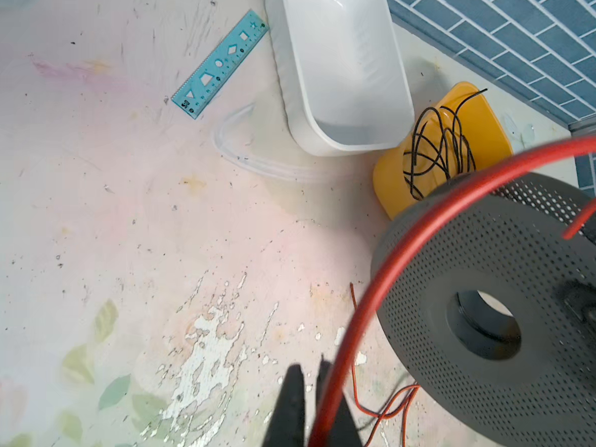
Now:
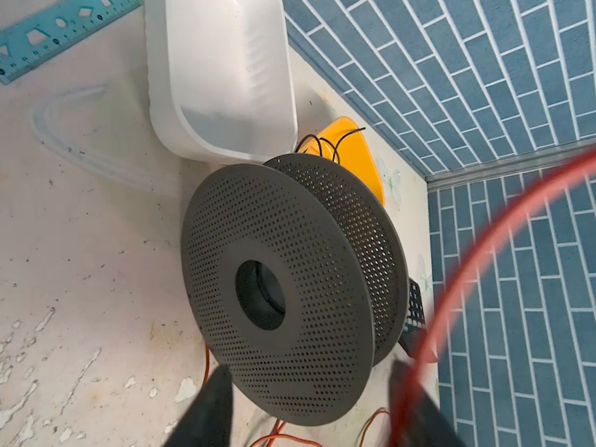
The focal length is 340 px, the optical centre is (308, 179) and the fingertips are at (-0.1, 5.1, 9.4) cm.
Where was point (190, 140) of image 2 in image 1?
[324, 145]
